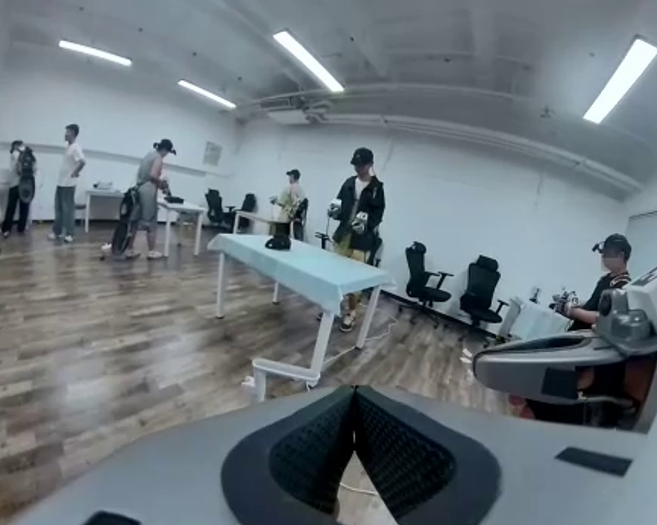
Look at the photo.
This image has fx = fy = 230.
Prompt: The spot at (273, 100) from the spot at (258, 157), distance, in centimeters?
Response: 163.4

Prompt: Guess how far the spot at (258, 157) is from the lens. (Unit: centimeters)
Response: 536.6

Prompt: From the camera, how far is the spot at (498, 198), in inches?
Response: 110.9

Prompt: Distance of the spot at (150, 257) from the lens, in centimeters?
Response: 288.4

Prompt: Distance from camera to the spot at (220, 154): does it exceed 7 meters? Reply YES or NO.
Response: NO

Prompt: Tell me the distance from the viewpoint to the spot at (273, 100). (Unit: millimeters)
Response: 3959

